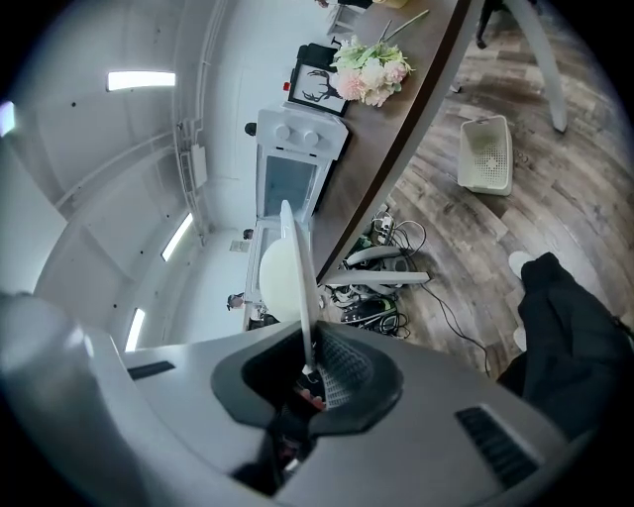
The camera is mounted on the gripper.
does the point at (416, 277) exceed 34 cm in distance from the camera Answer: Yep.
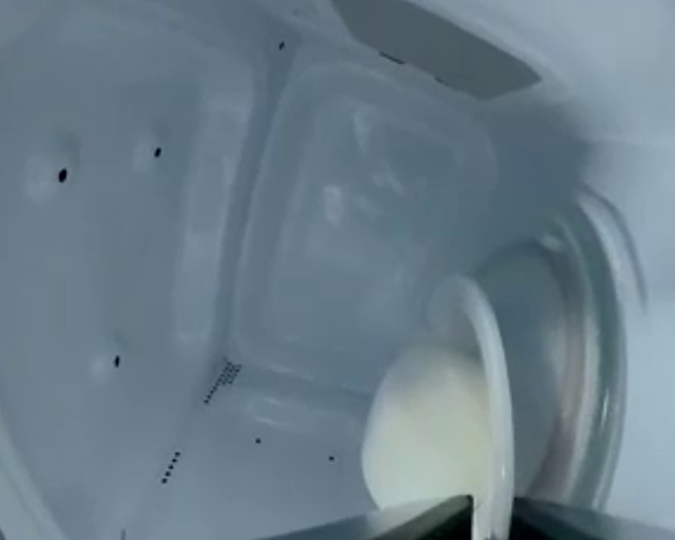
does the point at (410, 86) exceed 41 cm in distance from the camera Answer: Nope.
